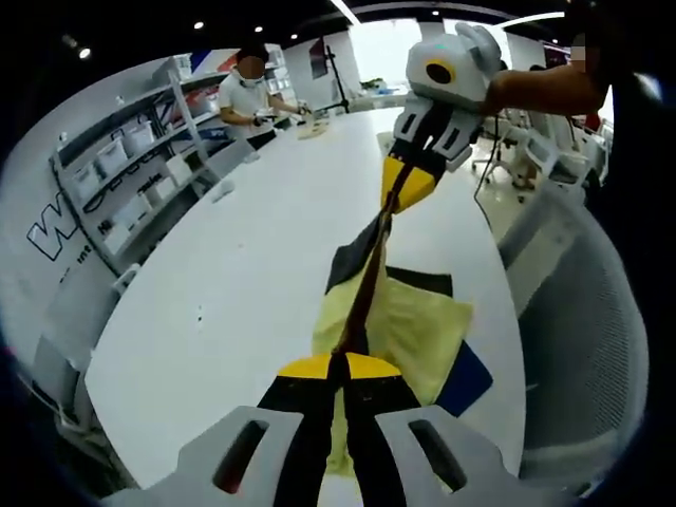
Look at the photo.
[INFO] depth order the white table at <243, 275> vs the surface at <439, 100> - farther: The white table at <243, 275>
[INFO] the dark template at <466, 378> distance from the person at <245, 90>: 185 centimeters
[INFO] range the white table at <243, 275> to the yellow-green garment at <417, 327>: 38 centimeters
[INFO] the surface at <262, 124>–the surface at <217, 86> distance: 235 centimeters
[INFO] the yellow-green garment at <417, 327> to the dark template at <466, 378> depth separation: 7 centimeters
